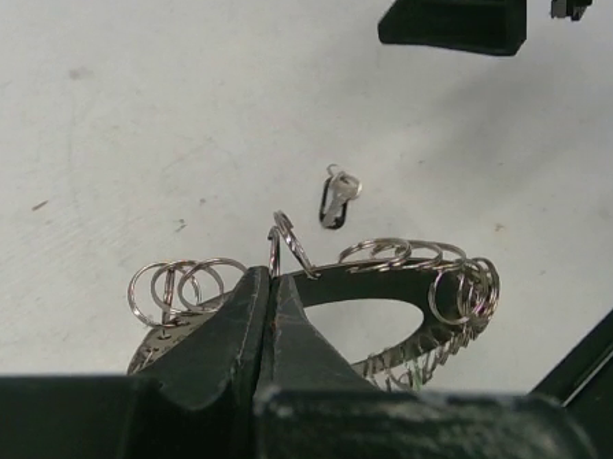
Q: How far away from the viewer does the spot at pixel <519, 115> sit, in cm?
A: approx. 50.5 centimeters
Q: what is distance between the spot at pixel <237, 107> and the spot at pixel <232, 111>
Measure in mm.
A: approx. 7 millimeters
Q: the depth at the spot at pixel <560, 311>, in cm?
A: approx. 43.7 centimeters
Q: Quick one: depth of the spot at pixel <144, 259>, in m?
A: approx. 0.412 meters
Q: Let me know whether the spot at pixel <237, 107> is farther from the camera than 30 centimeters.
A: yes
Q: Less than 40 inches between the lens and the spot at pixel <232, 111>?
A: yes
